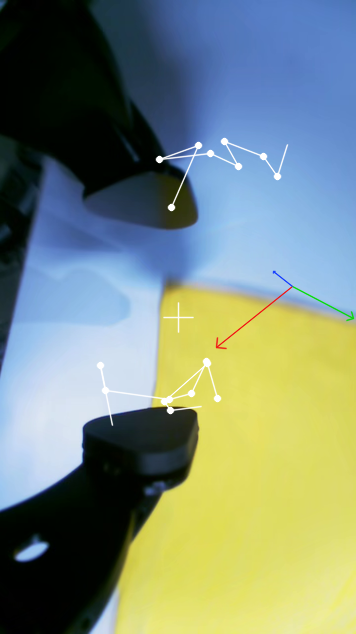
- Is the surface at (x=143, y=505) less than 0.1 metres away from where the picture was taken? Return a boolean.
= true
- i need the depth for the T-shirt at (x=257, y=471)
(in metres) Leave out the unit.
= 0.238
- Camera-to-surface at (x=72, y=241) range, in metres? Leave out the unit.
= 0.165
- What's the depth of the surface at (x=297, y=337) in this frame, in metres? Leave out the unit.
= 0.220
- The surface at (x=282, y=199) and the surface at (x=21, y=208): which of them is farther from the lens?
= surface at (x=282, y=199)
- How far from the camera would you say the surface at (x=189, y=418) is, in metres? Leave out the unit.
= 0.090
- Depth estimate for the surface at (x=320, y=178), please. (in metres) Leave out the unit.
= 0.195
